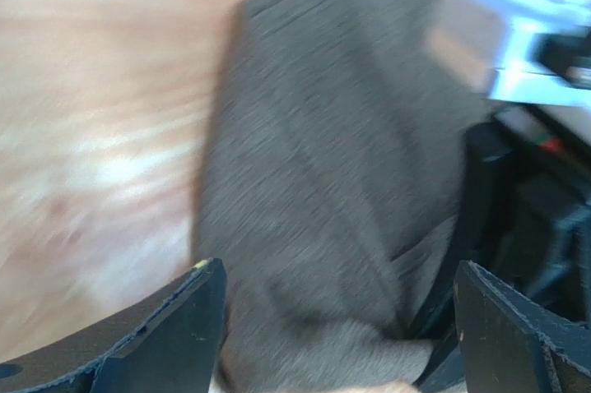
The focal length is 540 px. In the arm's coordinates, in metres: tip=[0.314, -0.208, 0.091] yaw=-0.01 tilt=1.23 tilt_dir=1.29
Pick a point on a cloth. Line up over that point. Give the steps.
Cloth: pixel (332, 178)
Spot straight below the gripper: (216, 300)
Error right in the image ≈ 0.055 m
Error up in the image ≈ 0.063 m
Image right, in the arm's axes = (cos(yaw), sin(yaw)) = (cos(-0.01), sin(-0.01)) = (1.000, -0.010)
Image up, in the arm's axes = (-sin(yaw), cos(yaw)) = (0.010, 1.000)
Move = error right × image right + error up × image up = 0.055 × (1.000, -0.010) + 0.063 × (0.010, 1.000) = (0.056, 0.062) m
Goal = tip + move = (0.314, -0.208) + (0.056, 0.062) = (0.370, -0.146) m
Distance to move = √(0.056² + 0.062²) = 0.084 m
Lined up to begin with (within 0.02 m)? 0.084 ≥ 0.02, so no
